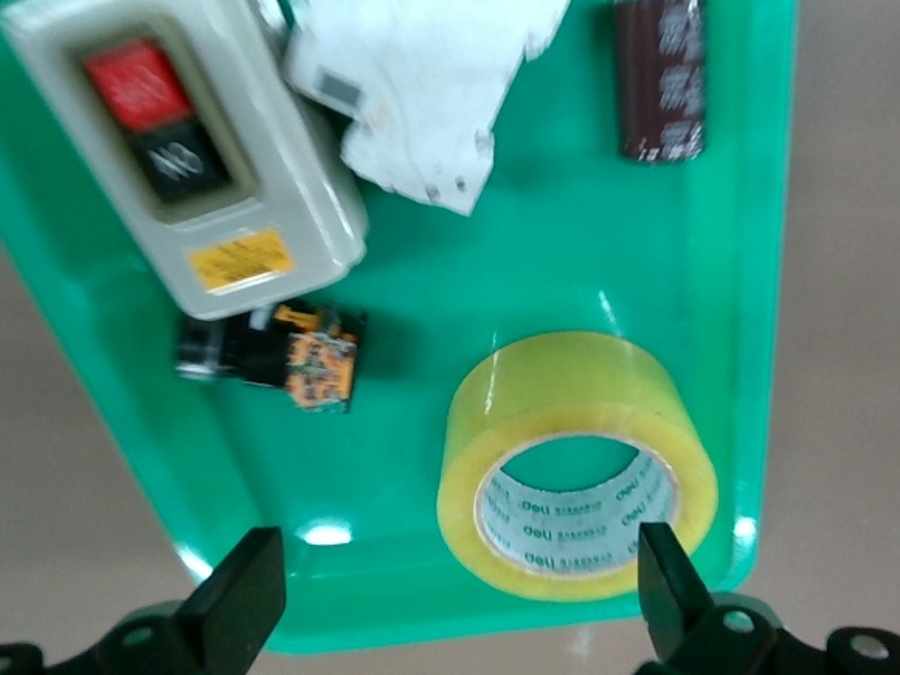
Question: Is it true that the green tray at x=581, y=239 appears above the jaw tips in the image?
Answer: Yes.

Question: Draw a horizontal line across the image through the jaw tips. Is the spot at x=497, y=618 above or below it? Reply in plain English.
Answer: The spot at x=497, y=618 appears below the jaw tips in the image.

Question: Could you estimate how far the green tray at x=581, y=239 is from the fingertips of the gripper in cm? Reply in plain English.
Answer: I estimate 12.2 centimeters.

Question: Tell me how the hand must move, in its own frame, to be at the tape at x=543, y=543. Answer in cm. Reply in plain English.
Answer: The tape at x=543, y=543 is 2.9 centimeters right, 5.2 centimeters down and 10.0 centimeters forward.

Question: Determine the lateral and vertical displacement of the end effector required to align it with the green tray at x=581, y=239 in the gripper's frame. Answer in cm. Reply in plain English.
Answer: The sideways and vertical offset from the gripper's axis to the green tray at x=581, y=239 is 4.1 centimeters right and 8.3 centimeters up.

